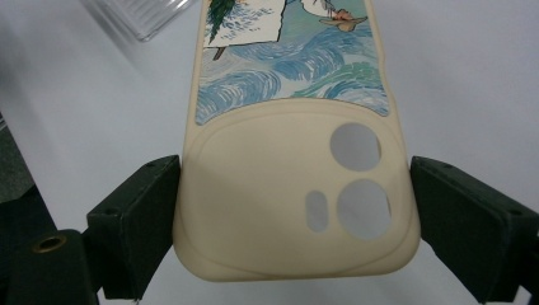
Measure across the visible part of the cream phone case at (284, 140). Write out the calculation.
Real span: about 6.7 cm
Edges: (186, 140), (402, 140)
Span in the image = 402 - 186 = 216 px
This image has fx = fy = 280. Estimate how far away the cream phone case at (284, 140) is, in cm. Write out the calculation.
Depth = focal length * real span / span in the image = 280 * 6.7 / 216 = 8.7 cm
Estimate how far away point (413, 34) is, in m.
0.203
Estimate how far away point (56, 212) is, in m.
0.216
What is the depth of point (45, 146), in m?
0.236
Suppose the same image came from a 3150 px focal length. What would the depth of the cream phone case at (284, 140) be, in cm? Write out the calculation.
Depth = focal length * real span / span in the image = 3150 * 6.7 / 216 = 97.7 cm
